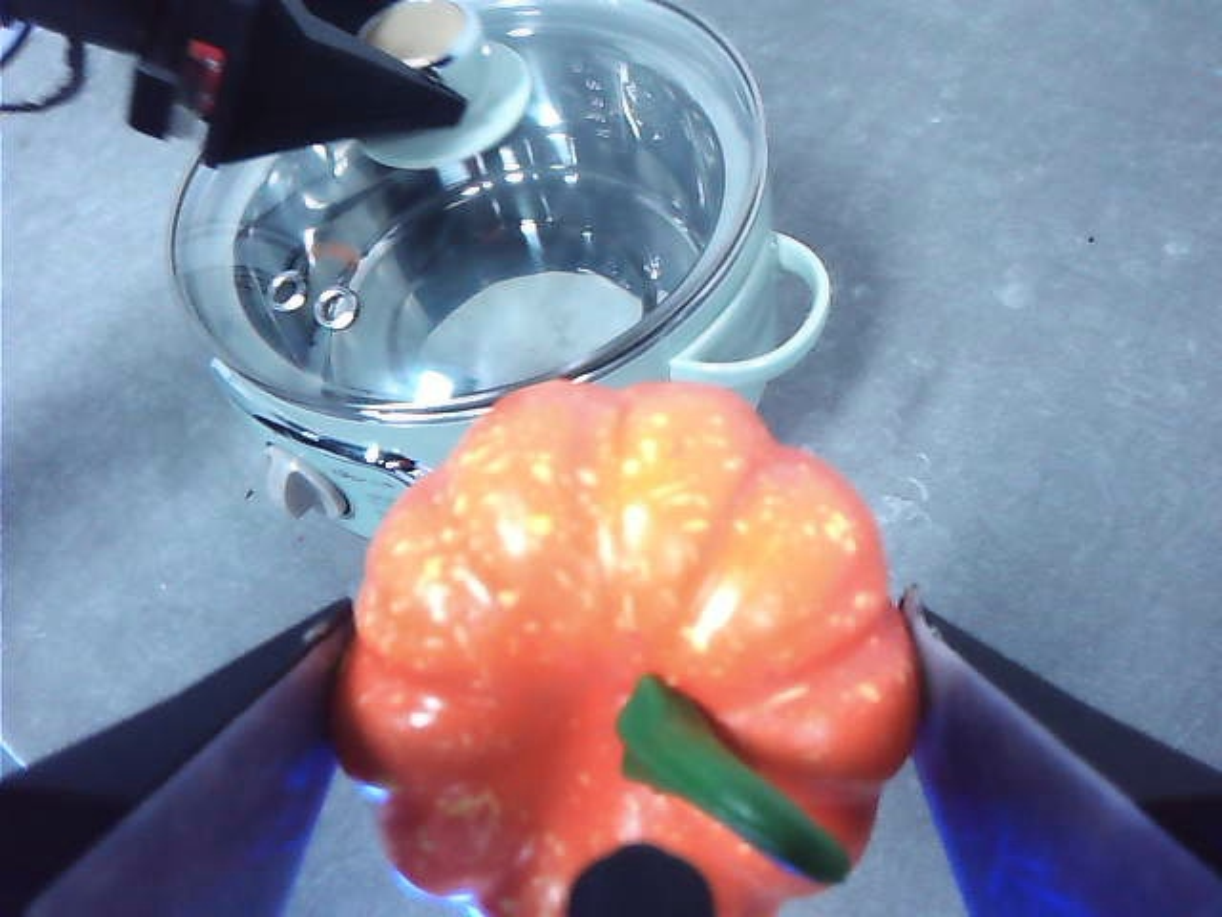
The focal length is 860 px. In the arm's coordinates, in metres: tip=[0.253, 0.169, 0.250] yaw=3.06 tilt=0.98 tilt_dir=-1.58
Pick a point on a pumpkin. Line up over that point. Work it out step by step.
Pumpkin: pixel (623, 640)
Where the gripper would land: (625, 622)
Error right in the picture ≈ 0.003 m
Error up in the picture ≈ -0.018 m
Picture right, in the arm's axes = (cos(yaw), sin(yaw)) = (cos(3.06), sin(3.06)) = (-0.997, 0.082)
Picture up, in the arm's axes = (-sin(yaw), cos(yaw)) = (-0.082, -0.997)
Move = error right * picture right + error up * picture up = 0.003 * (-0.997, 0.082) + (-0.018) * (-0.082, -0.997) = (-0.002, 0.018) m
New position = tip + move = (0.253, 0.169) + (-0.002, 0.018) = (0.251, 0.187) m
Length of the move = sqrt((-0.002)^2 + 0.018^2) = 0.018 m
Lined up to begin with (within 0.02 m)? 0.018 < 0.02, so yes
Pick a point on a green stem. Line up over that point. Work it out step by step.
Green stem: pixel (726, 776)
Where the gripper would land: (625, 622)
Error right in the picture ≈ 0.014 m
Error up in the picture ≈ -0.033 m
Picture right, in the arm's axes = (cos(yaw), sin(yaw)) = (cos(3.06), sin(3.06)) = (-0.997, 0.082)
Picture up, in the arm's axes = (-sin(yaw), cos(yaw)) = (-0.082, -0.997)
Move = error right * picture right + error up * picture up = 0.014 * (-0.997, 0.082) + (-0.033) * (-0.082, -0.997) = (-0.011, 0.034) m
New position = tip + move = (0.253, 0.169) + (-0.011, 0.034) = (0.242, 0.203) m
Length of the move = sqrt((-0.011)^2 + 0.034^2) = 0.036 m
Lined up to begin with (within 0.02 m)? 0.036 >= 0.02, so no
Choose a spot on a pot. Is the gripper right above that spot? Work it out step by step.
Pot: pixel (430, 425)
Where the gripper would land: (625, 622)
Error right in the picture ≈ -0.077 m
Error up in the picture ≈ 0.120 m
Picture right, in the arm's axes = (cos(yaw), sin(yaw)) = (cos(3.06), sin(3.06)) = (-0.997, 0.082)
Picture up, in the arm's axes = (-sin(yaw), cos(yaw)) = (-0.082, -0.997)
Move = error right * picture right + error up * picture up = -0.077 * (-0.997, 0.082) + 0.120 * (-0.082, -0.997) = (0.067, -0.126) m
New position = tip + move = (0.253, 0.169) + (0.067, -0.126) = (0.320, 0.043) m
Length of the move = sqrt(0.067^2 + (-0.126)^2) = 0.143 m
Lined up (within 0.02 m)? 0.143 >= 0.02, so no
